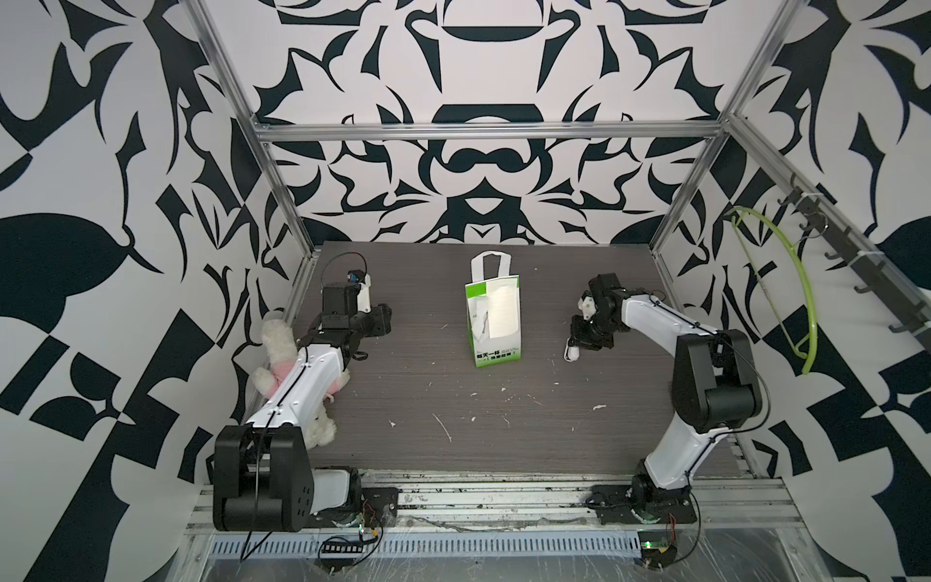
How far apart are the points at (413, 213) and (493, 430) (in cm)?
68.7
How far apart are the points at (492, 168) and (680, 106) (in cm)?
49.3
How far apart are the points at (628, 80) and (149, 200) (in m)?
1.036
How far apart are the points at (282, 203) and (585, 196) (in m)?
0.917
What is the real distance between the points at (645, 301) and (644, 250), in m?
0.668
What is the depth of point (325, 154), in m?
1.011
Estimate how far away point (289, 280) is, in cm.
115.3
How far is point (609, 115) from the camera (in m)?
0.939
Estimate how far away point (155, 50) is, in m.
0.668
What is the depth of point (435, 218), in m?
1.174
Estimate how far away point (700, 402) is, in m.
0.492
